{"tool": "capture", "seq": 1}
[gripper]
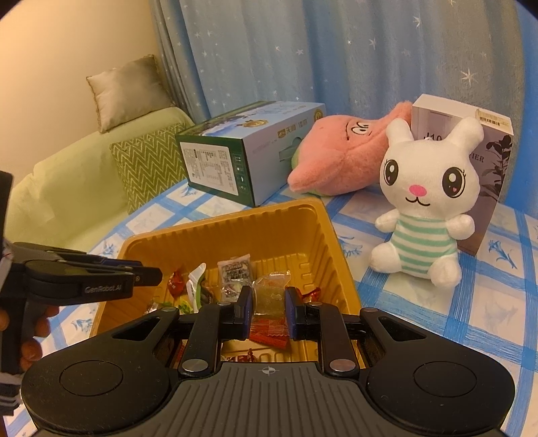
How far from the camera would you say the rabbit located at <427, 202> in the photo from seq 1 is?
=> 21.6 centimeters or so.
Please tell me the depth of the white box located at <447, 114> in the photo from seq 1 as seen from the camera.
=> That's 20.9 centimeters.
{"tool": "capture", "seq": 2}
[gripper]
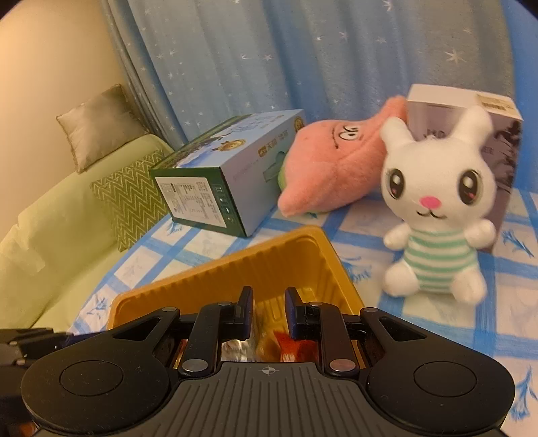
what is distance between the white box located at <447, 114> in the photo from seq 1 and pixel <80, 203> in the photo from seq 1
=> Around 143.0 centimeters, point to point.
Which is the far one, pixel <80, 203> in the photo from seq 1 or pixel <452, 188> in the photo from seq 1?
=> I think pixel <80, 203> in the photo from seq 1.
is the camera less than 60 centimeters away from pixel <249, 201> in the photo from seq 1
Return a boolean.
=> true
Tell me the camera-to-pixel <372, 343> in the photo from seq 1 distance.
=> It's roughly 7.2 centimeters from the lens.
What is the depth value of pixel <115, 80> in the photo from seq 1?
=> Estimated at 101.7 centimeters.
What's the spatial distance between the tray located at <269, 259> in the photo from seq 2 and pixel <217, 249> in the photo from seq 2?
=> Around 16.0 centimeters.
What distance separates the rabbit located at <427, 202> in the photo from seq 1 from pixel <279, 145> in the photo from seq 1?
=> About 28.4 centimeters apart.
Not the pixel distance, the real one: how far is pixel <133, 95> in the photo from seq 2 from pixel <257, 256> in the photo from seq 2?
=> I'd say 146.9 centimeters.
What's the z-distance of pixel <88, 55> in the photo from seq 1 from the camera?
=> Depth: 92.5 centimeters.
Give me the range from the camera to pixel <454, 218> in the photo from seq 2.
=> The depth is 17.5 centimeters.
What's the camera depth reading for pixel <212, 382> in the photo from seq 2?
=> About 5.1 centimeters.
